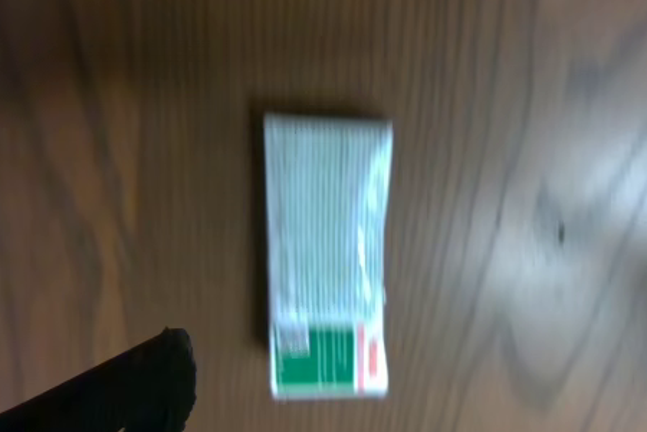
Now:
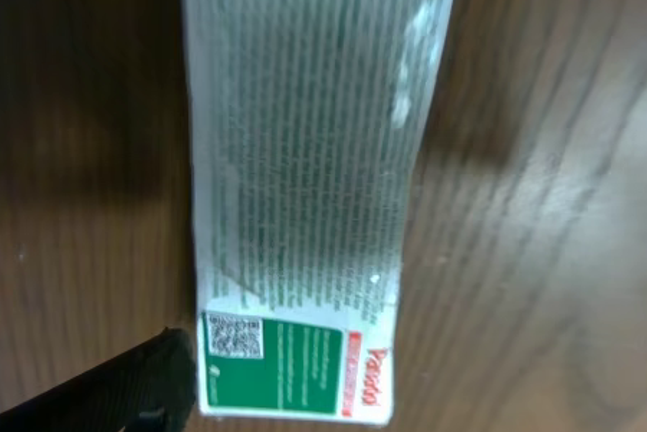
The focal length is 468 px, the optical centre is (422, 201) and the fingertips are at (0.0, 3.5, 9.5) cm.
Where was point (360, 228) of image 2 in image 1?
[358, 263]
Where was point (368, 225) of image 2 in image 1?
[363, 262]
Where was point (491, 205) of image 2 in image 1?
[435, 248]
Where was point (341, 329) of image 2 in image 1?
[352, 322]
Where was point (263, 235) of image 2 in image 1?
[308, 270]
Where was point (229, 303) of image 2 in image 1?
[289, 314]
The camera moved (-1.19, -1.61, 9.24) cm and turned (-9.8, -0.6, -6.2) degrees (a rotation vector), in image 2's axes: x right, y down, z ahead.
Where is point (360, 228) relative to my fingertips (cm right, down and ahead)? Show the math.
In image 1: (358, 263)
Lens distortion: small
With the camera's turn undone = (358, 263) rotated by (9.8, 0.6, 6.2) degrees = (361, 176)
Parallax in y = 176 - 228 = -52 px
Pixels from centre = 176 - 201 = -25 px
Depth = (focal length · move down - pixels from centre · move ahead) / parallax = (468 · (-1.61) - (-25) · 9.24) / (-52) = (-753.48 - (-231)) / (-52) = -522.48 / (-52) = 10.0 cm
Right of the camera = (x - centre x) · depth / focal length = (360 - 422) · 10.0 / 468 = -1.3 cm
Down from the camera = (y - centre y) · depth / focal length = (228 - 201) · 10.0 / 468 = 0.6 cm
From the fingertips = (right, down, depth) - fingertips = (-1.3, 0.6, 10.0) - (0.0, 3.5, 9.5) = (-1.3, -2.9, 0.5) cm
Between the fingers? no
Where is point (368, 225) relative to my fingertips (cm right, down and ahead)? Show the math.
In image 1: (363, 262)
Lens distortion: small
With the camera's turn undone = (363, 262) rotated by (9.8, 0.6, 6.2) degrees = (366, 175)
Parallax in y = 175 - 225 = -50 px
Pixels from centre = 175 - 201 = -26 px
Depth = (focal length · move down - pixels from centre · move ahead) / parallax = (468 · (-1.61) - (-26) · 9.24) / (-50) = (-753.48 - (-240.24)) / (-50) = -513.24 / (-50) = 10.3 cm
Right of the camera = (x - centre x) · depth / focal length = (368 - 422) · 10.3 / 468 = -1.2 cm
Down from the camera = (y - centre y) · depth / focal length = (225 - 201) · 10.3 / 468 = 0.5 cm
From the fingertips = (right, down, depth) - fingertips = (-1.2, 0.5, 10.3) - (0.0, 3.5, 9.5) = (-1.2, -3.0, 0.8) cm
Between the fingers? no
